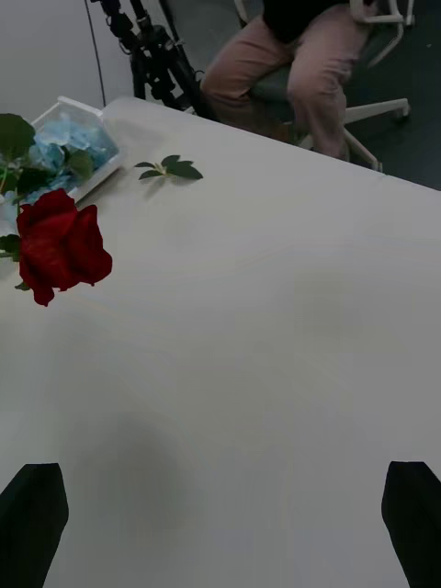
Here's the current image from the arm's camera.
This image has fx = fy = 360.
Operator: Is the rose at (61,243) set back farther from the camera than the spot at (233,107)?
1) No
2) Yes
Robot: 1
